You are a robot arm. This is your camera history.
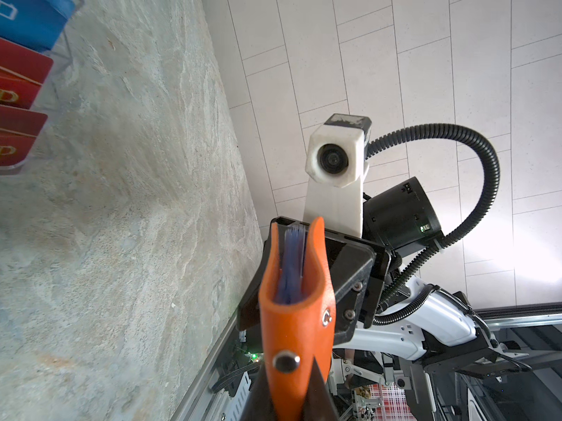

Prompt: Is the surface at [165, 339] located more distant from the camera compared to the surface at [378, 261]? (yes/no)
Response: yes

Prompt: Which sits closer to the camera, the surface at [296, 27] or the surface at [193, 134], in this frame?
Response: surface at [193, 134]

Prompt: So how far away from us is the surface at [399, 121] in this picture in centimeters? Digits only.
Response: 62.6

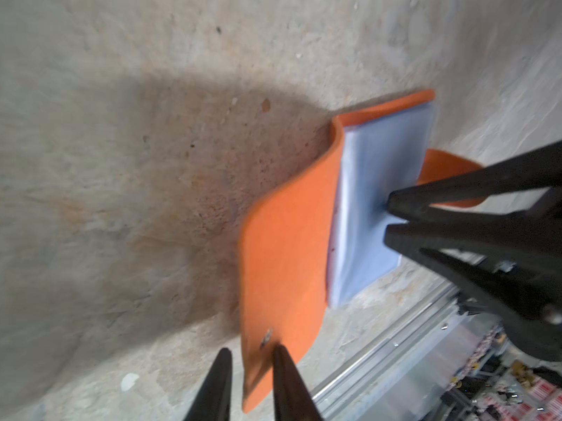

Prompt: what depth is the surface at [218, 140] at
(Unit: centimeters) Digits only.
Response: 7.8

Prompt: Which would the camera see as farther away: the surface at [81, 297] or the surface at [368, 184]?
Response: surface at [368, 184]

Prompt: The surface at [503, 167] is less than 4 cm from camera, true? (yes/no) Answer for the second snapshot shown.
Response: no

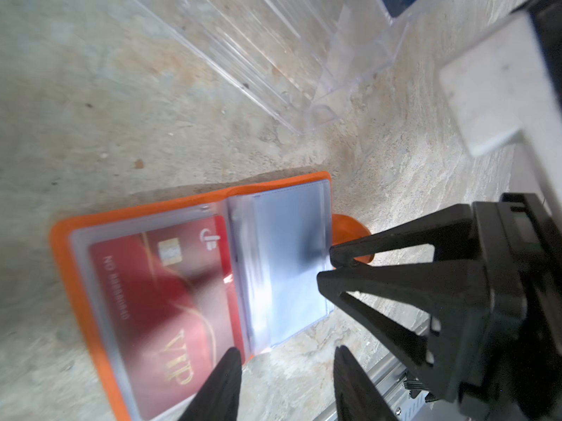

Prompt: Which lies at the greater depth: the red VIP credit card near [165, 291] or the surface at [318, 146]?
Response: surface at [318, 146]

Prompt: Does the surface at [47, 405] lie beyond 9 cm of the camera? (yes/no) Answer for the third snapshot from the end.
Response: yes

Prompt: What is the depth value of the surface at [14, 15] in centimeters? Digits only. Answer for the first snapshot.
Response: 13.9

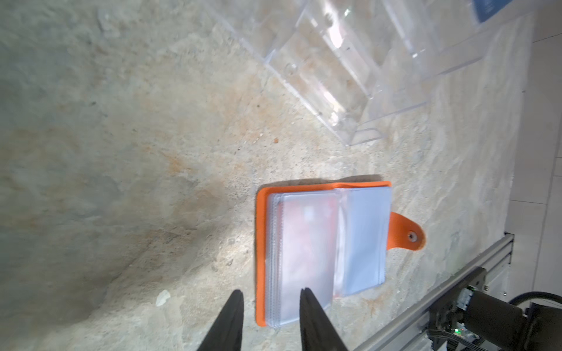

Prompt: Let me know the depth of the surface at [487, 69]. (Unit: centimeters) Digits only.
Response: 30.7

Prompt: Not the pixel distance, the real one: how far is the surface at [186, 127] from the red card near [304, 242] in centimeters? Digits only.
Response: 11.0

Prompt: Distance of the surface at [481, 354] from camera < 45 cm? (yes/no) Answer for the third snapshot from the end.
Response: no

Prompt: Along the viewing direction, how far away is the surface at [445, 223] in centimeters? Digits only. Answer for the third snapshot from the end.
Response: 10.9

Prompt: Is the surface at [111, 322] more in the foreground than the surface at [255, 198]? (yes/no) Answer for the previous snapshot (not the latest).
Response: yes

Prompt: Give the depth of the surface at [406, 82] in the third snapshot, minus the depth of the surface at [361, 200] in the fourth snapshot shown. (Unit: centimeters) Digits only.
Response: 3.7

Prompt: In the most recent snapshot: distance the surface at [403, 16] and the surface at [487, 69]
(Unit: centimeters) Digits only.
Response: 23.9

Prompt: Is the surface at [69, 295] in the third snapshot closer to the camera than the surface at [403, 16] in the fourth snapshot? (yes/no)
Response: yes

